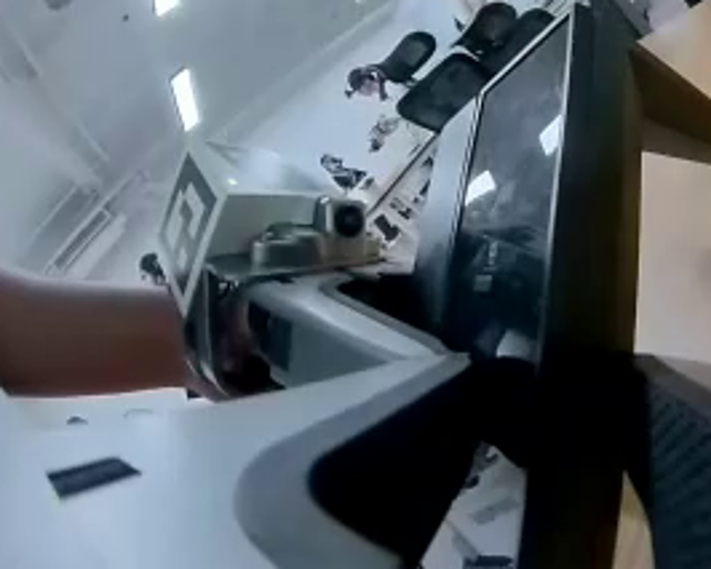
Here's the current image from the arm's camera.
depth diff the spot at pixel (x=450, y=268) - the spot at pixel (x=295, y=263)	-7.0cm
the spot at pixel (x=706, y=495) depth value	5.8cm
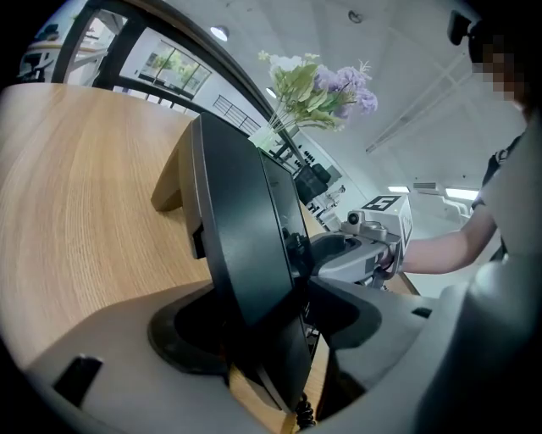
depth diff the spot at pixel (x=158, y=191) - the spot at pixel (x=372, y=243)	-4.7cm
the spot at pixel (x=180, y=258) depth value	9.4cm
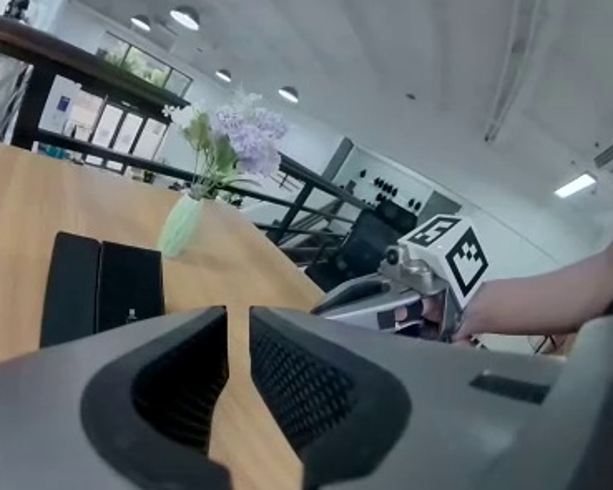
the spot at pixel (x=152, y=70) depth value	476.2cm
